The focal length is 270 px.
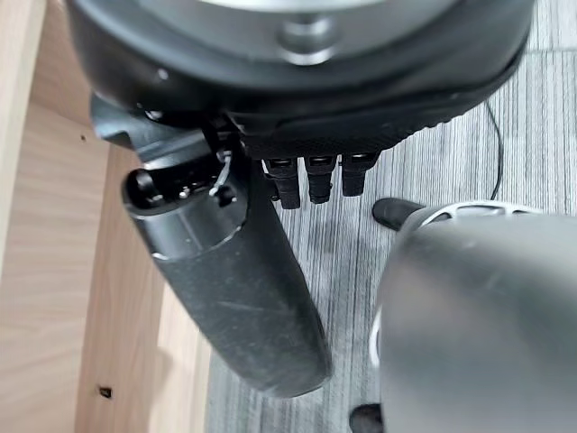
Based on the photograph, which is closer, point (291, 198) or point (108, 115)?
point (108, 115)

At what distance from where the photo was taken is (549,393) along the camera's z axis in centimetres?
8.7

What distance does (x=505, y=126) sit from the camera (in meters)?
0.576

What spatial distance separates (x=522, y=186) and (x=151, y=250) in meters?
0.706

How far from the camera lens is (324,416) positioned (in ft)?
1.916

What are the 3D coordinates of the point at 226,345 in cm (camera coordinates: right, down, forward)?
(-2.0, 3.9, 9.0)

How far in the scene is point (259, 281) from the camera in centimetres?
8.4

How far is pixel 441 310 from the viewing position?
13.3 cm

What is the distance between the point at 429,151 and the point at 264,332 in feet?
2.088

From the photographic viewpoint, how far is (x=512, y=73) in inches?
2.61

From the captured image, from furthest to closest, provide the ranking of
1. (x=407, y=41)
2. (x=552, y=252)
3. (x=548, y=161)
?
(x=548, y=161), (x=552, y=252), (x=407, y=41)

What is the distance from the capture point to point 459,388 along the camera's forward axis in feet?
0.366

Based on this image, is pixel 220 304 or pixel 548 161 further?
pixel 548 161

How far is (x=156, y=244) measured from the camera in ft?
0.221

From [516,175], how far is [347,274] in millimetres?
396

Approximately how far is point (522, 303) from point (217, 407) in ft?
2.306

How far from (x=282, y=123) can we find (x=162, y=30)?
0.028 metres

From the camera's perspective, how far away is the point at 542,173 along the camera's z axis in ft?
1.797

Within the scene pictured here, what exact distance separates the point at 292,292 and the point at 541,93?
30.08 inches

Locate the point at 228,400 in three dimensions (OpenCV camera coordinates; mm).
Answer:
(-138, 401, 633)

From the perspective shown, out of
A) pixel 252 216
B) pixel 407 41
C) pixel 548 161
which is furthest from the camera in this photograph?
pixel 548 161

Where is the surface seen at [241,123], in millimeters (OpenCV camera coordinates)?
(-11, -23, 63)

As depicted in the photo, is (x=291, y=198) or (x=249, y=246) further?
(x=291, y=198)
